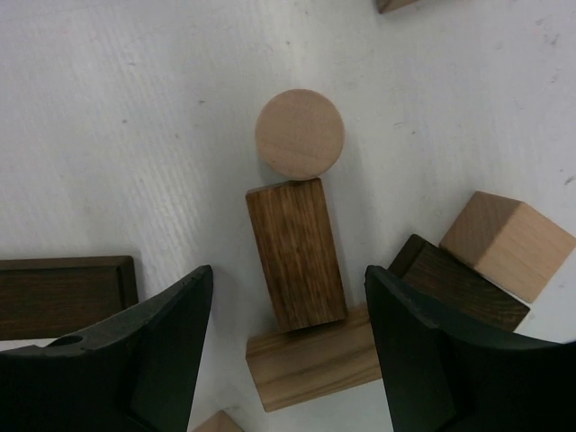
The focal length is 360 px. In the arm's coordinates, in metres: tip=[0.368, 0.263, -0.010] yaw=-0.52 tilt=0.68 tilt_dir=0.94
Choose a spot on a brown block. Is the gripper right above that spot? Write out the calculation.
Brown block: pixel (297, 254)
Going straight down, the gripper lands at: (291, 264)
Error right in the picture: about 0.001 m
Error up in the picture: about 0.008 m
Picture right, in the arm's axes = (cos(yaw), sin(yaw)) = (cos(-0.52), sin(-0.52)) = (0.868, -0.497)
Picture up, in the arm's axes = (-sin(yaw), cos(yaw)) = (0.497, 0.868)
Move = error right * picture right + error up * picture up = 0.001 * (0.868, -0.497) + 0.008 * (0.497, 0.868) = (0.005, 0.006) m
Target = tip + move = (0.368, 0.263) + (0.005, 0.006) = (0.373, 0.269) m
Length of the move = sqrt(0.005^2 + 0.006^2) = 0.008 m
Lined up (within 0.02 m)? 0.008 < 0.02, so yes
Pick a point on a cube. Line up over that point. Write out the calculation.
Cube: pixel (508, 246)
Going straight down, the gripper lands at: (291, 264)
Error right in the picture: about 0.077 m
Error up in the picture: about 0.013 m
Picture right, in the arm's axes = (cos(yaw), sin(yaw)) = (cos(-0.52), sin(-0.52)) = (0.868, -0.497)
Picture up, in the arm's axes = (-sin(yaw), cos(yaw)) = (0.497, 0.868)
Move = error right * picture right + error up * picture up = 0.077 * (0.868, -0.497) + 0.013 * (0.497, 0.868) = (0.073, -0.027) m
Target = tip + move = (0.368, 0.263) + (0.073, -0.027) = (0.441, 0.236) m
Length of the move = sqrt(0.073^2 + (-0.027)^2) = 0.078 m
Lined up already (within 0.02 m)? 0.078 >= 0.02, so no
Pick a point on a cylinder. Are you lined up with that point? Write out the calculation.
Cylinder: pixel (299, 132)
Going straight down, the gripper lands at: (291, 264)
Error right in the picture: about 0.001 m
Error up in the picture: about 0.052 m
Picture right, in the arm's axes = (cos(yaw), sin(yaw)) = (cos(-0.52), sin(-0.52)) = (0.868, -0.497)
Picture up, in the arm's axes = (-sin(yaw), cos(yaw)) = (0.497, 0.868)
Move = error right * picture right + error up * picture up = 0.001 * (0.868, -0.497) + 0.052 * (0.497, 0.868) = (0.027, 0.045) m
Target = tip + move = (0.368, 0.263) + (0.027, 0.045) = (0.395, 0.308) m
Length of the move = sqrt(0.027^2 + 0.045^2) = 0.052 m
Lined up (within 0.02 m)? 0.052 >= 0.02, so no
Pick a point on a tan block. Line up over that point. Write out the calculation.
Tan block: pixel (311, 364)
Going straight down, the gripper lands at: (291, 264)
Error right in the picture: about 0.007 m
Error up in the picture: about -0.041 m
Picture right, in the arm's axes = (cos(yaw), sin(yaw)) = (cos(-0.52), sin(-0.52)) = (0.868, -0.497)
Picture up, in the arm's axes = (-sin(yaw), cos(yaw)) = (0.497, 0.868)
Move = error right * picture right + error up * picture up = 0.007 * (0.868, -0.497) + (-0.041) * (0.497, 0.868) = (-0.014, -0.039) m
Target = tip + move = (0.368, 0.263) + (-0.014, -0.039) = (0.354, 0.224) m
Length of the move = sqrt((-0.014)^2 + (-0.039)^2) = 0.041 m
Lined up already (within 0.02 m)? 0.041 >= 0.02, so no
